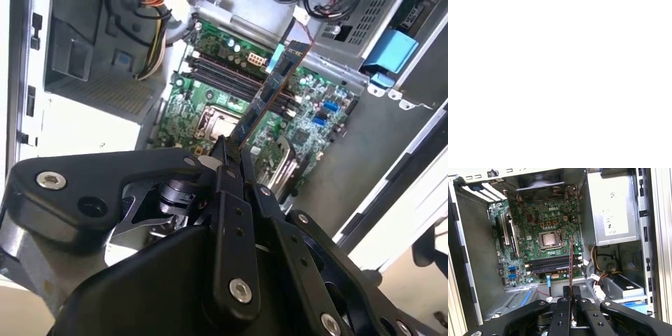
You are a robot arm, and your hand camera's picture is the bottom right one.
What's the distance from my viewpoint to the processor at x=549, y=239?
15.4 inches.
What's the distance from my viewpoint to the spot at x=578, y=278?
16.3 inches.
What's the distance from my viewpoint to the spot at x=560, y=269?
14.9 inches.
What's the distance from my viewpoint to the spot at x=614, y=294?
12.1 inches.
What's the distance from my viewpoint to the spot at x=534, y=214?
15.3 inches.
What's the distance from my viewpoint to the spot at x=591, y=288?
13.1 inches.
